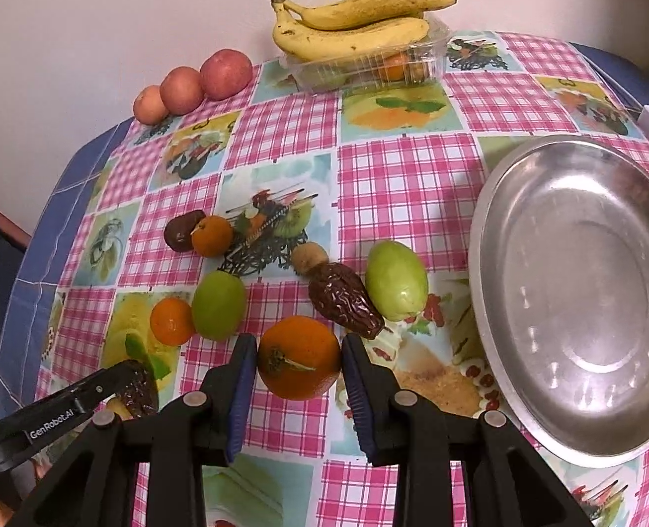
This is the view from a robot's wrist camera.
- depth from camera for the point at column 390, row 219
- Approximately 0.221m.
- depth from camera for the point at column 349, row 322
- Approximately 0.181m.
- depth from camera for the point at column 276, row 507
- Approximately 0.151m.
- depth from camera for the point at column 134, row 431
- Approximately 0.060m.
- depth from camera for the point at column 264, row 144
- Approximately 0.290m.
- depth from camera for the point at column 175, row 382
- Approximately 0.211m.
